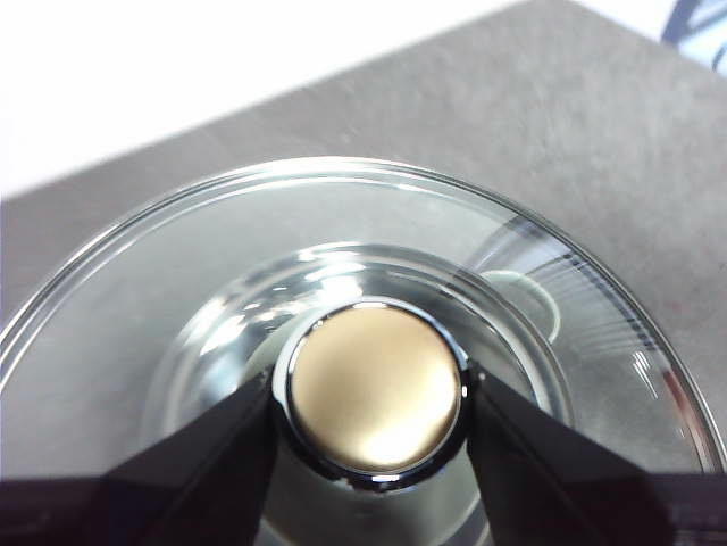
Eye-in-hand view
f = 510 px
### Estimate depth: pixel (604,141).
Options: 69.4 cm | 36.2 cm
69.4 cm

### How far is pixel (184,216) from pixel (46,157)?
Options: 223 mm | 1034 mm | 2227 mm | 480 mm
480 mm

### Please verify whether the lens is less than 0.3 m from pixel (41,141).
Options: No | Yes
No

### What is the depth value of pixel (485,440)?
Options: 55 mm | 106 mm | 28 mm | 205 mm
106 mm

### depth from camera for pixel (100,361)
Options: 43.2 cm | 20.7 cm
43.2 cm

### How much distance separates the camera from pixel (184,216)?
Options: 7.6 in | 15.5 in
7.6 in

